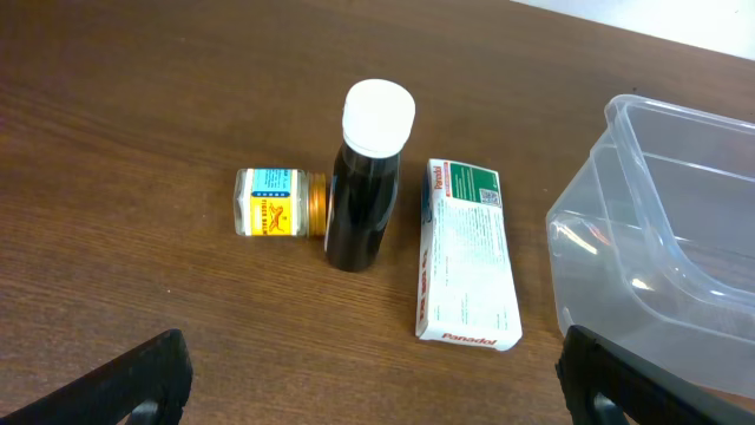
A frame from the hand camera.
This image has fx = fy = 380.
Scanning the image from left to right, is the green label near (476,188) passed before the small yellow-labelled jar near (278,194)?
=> no
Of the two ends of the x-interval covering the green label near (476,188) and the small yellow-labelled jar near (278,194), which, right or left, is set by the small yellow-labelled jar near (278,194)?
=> left
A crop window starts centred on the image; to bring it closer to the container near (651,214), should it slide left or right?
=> right
